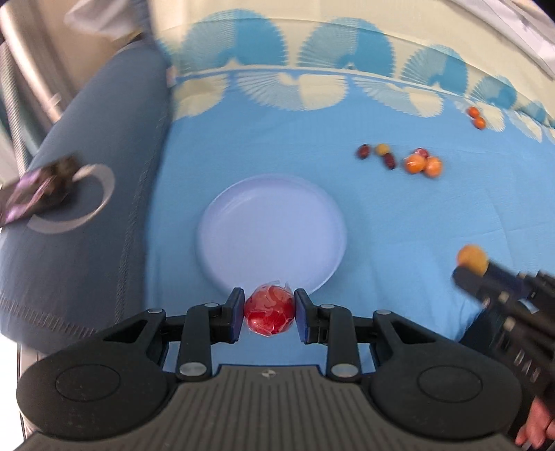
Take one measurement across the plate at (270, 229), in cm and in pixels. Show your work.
Actual size ≈ 20.7 cm
Edge pixels: (197, 237), (346, 232)
Size in pixels = √((346 - 197)² + (237 - 232)²) = 149 px
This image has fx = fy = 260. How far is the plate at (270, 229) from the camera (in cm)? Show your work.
Depth = focal length · actual size / size in pixels = 260 · 20.7 / 149 = 36.1 cm
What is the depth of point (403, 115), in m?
0.519
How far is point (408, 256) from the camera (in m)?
0.352
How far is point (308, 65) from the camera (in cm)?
55.6
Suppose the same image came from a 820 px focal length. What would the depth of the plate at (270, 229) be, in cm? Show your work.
Depth = focal length · actual size / size in pixels = 820 · 20.7 / 149 = 113.9 cm
